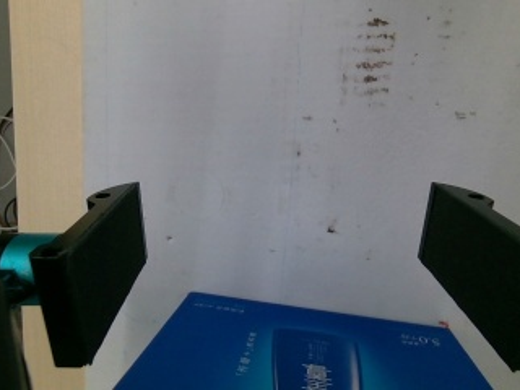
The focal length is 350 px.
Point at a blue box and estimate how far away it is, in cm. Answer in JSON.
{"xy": [231, 345], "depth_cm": 26.8}
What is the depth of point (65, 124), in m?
0.362
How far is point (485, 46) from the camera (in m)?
0.279
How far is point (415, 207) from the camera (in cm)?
30.7
